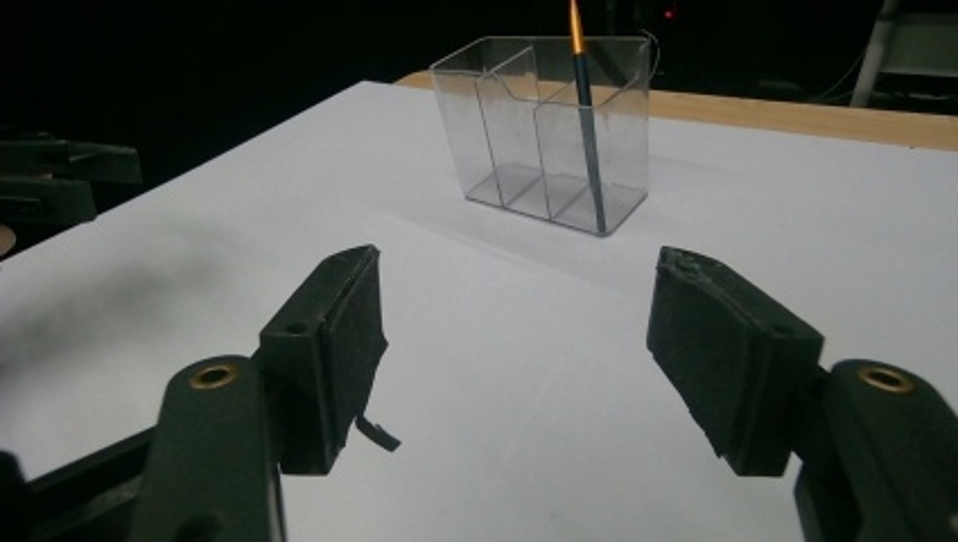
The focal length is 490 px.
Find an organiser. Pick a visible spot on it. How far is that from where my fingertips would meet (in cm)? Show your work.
Where the fingertips would meet: at (517, 299), depth ≈ 11.2 cm
Organiser: at (547, 125), depth ≈ 28.0 cm
Ahead = object depth - fingertip depth = 28.0 - 11.2 = 16.8 cm
Right of the fingertips ≈ 3.1 cm
Down from the fingertips ≈ -8.9 cm
Straight-line distance = √(ahead² + right² + down²) = √(16.8² + 3.1² + (-8.9)²) = 19.3 cm
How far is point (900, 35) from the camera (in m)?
1.250
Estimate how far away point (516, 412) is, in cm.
22.8
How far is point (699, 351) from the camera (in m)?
0.085
